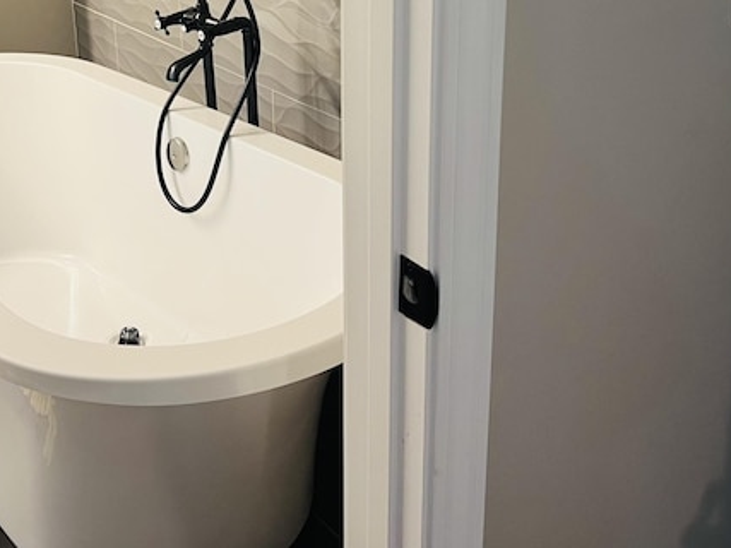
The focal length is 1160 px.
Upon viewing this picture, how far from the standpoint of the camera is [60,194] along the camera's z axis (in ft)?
9.84

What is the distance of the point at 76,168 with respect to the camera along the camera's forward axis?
2.94 meters

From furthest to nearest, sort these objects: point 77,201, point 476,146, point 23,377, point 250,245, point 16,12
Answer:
point 16,12 > point 77,201 > point 250,245 > point 23,377 > point 476,146

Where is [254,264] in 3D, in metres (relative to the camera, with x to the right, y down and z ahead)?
(-0.24, -0.02, 2.45)

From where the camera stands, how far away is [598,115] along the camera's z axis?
42.0 inches

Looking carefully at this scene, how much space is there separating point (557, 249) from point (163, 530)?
1007 millimetres

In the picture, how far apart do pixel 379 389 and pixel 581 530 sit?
386 millimetres

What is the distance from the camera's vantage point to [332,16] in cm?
248

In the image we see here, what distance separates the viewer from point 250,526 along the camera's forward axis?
1950 mm

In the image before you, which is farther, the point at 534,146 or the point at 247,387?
the point at 247,387

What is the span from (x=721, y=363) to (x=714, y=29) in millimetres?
431

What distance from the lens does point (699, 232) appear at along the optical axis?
49.4 inches

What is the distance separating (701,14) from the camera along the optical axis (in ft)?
3.70

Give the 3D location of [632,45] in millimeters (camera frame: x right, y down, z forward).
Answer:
(246, -211, 1068)

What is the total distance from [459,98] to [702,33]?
355mm

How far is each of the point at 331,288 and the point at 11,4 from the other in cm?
185

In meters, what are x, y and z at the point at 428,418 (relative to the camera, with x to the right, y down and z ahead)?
(0.06, 0.13, 1.04)

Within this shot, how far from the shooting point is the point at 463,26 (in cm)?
90

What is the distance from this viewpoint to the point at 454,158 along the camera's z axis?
933mm

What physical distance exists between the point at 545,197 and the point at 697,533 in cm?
68

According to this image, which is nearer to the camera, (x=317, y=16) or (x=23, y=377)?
(x=23, y=377)

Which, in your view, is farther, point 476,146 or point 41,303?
point 41,303

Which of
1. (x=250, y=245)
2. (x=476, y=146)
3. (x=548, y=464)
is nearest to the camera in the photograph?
(x=476, y=146)
